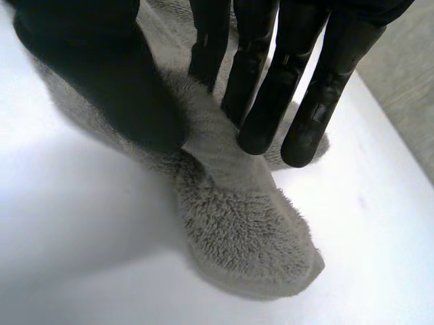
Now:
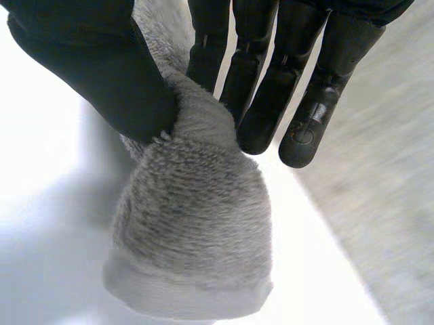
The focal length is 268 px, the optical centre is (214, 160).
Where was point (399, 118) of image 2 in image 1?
out of view
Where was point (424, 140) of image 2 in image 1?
out of view
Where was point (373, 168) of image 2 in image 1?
out of view
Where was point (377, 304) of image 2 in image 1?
out of view
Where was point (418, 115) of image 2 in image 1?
out of view
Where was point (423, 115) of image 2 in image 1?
out of view
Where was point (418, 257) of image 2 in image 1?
out of view
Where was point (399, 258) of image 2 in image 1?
out of view
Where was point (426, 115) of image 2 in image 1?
out of view
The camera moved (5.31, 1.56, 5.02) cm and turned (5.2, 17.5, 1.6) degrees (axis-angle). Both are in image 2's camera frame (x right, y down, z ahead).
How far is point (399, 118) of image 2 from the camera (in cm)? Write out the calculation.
Match in image 1: out of view, so can't triangulate
Estimated depth ≈ 49.8 cm
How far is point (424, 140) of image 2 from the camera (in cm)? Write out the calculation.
Match in image 1: out of view, so can't triangulate
Estimated depth ≈ 47.7 cm
